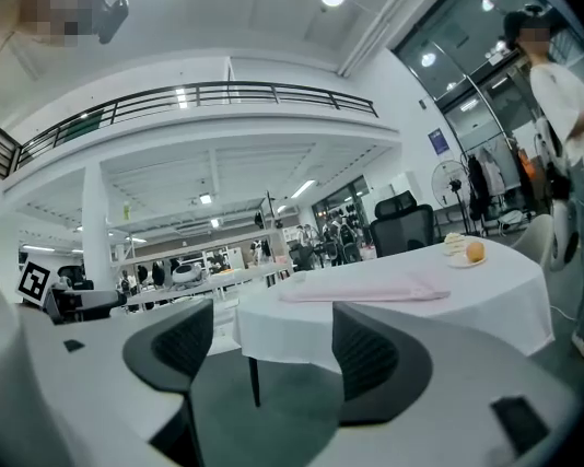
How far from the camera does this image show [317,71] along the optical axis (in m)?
3.105

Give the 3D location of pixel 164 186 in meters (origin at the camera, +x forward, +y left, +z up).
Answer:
(2.642, 2.553, 0.926)

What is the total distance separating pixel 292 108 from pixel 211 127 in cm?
120.7

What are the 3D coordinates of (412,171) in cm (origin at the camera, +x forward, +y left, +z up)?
(318.4, -276.0, 133.5)

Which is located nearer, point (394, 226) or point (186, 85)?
point (394, 226)

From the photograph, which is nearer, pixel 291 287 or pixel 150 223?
pixel 291 287

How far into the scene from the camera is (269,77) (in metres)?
2.521

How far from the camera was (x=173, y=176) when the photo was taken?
97.06 inches

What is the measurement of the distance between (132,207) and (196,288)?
9.744 ft

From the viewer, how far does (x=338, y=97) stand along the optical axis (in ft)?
9.765

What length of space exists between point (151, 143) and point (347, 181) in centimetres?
479.3

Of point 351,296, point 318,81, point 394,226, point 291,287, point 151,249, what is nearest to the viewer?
point 351,296

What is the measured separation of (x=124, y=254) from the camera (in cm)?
130.8

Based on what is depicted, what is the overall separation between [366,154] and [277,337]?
14.983ft

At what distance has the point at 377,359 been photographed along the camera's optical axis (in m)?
0.056

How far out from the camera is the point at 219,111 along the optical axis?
63.91 inches

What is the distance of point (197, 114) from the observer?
1.513 meters

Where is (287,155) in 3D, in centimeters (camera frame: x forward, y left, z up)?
(315.9, 7.6, 159.2)

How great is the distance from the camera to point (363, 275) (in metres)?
0.797

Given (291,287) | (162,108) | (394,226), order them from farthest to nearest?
1. (162,108)
2. (394,226)
3. (291,287)

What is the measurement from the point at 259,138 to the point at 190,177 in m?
1.730

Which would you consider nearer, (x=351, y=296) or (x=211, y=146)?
(x=351, y=296)

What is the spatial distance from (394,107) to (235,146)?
378.0cm
